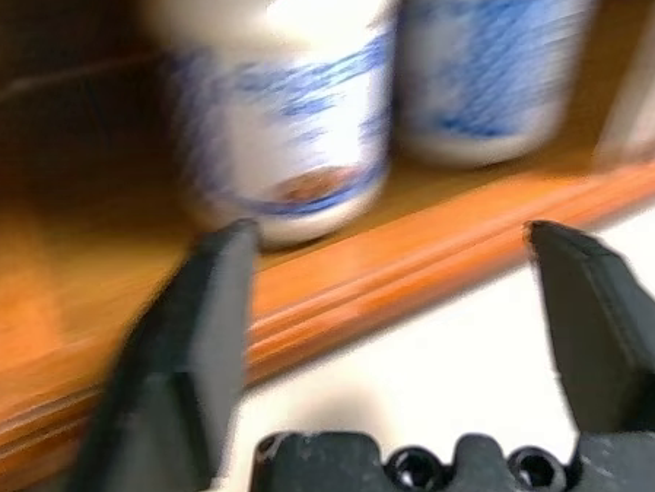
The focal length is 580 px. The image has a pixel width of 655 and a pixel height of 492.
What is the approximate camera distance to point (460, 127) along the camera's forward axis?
16.8 cm

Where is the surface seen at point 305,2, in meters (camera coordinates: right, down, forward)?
(-0.004, -0.049, 0.113)

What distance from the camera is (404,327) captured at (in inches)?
6.22

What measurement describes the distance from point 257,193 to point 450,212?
0.06 meters

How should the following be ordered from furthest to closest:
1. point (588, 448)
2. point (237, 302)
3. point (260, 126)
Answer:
point (260, 126), point (237, 302), point (588, 448)

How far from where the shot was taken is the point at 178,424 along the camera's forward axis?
7.9 centimetres

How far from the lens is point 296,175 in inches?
5.59

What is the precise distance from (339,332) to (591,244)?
0.07 m

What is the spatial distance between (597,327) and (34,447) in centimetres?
11.0

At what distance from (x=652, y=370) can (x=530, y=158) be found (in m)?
0.12

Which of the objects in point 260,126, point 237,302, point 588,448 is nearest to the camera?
point 588,448

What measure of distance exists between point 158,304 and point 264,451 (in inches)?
1.20

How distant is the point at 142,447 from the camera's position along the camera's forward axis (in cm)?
7.0

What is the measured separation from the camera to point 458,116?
16.5cm

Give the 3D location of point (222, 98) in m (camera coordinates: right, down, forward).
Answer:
(-0.023, -0.033, 0.129)

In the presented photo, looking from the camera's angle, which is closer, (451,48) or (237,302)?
(237,302)

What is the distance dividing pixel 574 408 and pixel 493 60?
0.319 feet

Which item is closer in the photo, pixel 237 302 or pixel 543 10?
pixel 237 302

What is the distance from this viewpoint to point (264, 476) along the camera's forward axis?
0.206ft

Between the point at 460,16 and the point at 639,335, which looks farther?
the point at 460,16

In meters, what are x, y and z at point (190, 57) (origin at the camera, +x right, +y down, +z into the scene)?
(-0.030, -0.041, 0.125)

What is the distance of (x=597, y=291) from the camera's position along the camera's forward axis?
0.09 metres

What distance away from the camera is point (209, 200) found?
0.16 metres
